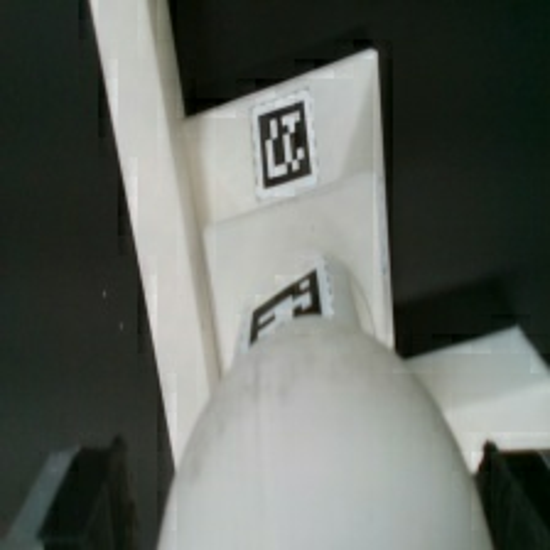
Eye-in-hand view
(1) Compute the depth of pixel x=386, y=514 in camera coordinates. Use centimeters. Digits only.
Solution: 5.1
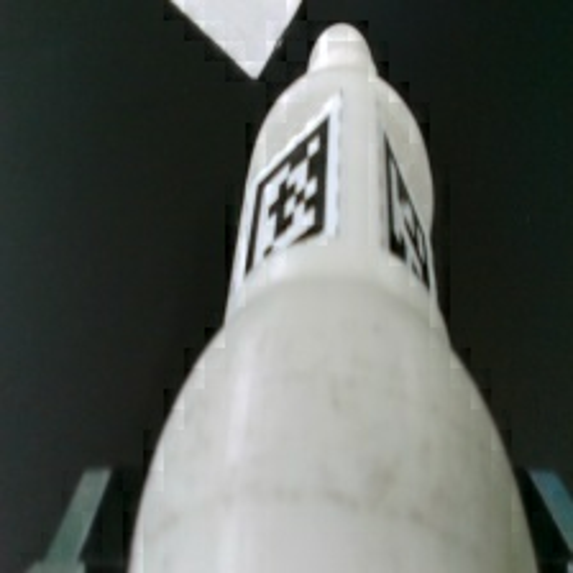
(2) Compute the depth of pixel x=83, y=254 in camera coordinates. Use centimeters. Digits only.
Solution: 11.8
